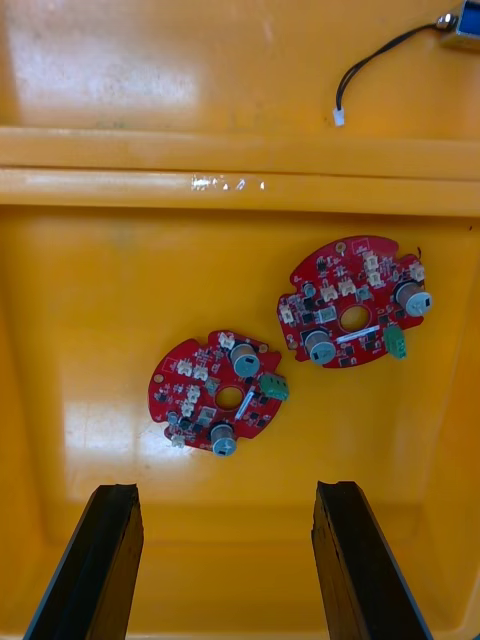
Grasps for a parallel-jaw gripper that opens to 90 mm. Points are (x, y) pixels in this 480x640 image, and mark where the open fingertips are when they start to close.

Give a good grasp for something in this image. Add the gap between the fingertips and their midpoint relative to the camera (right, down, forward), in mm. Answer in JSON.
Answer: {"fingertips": [[392, 222], [392, 359]], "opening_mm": 90, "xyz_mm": [101, -9, 244]}

